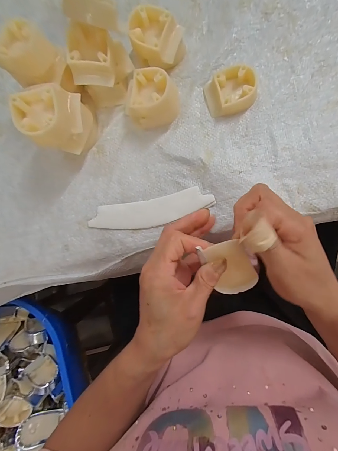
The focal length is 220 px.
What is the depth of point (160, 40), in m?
0.25
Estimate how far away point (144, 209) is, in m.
0.27
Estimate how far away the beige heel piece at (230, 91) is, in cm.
26.7
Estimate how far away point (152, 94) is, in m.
0.24
